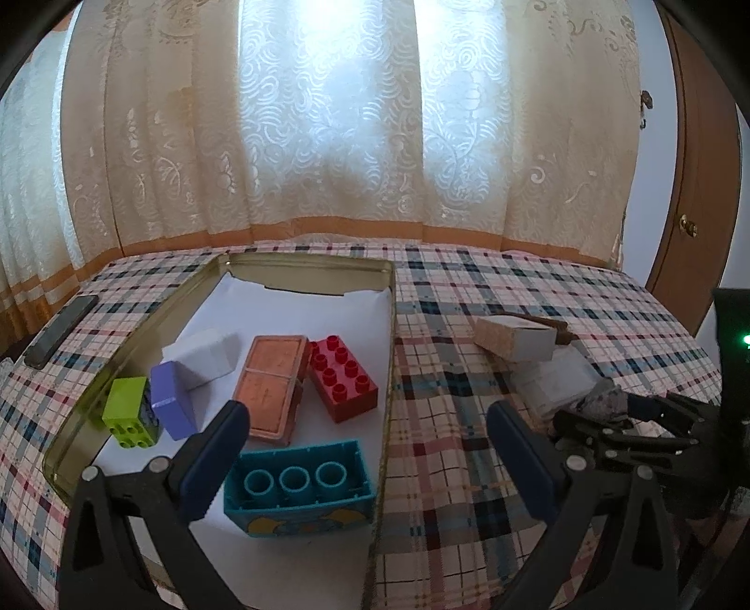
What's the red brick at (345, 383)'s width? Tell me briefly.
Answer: About 1.3 inches, judging by the image.
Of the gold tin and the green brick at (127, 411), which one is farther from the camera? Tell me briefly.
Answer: The gold tin is more distant.
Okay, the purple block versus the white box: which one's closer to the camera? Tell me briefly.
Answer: The purple block, I think.
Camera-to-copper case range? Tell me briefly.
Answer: 6.5 inches from the camera.
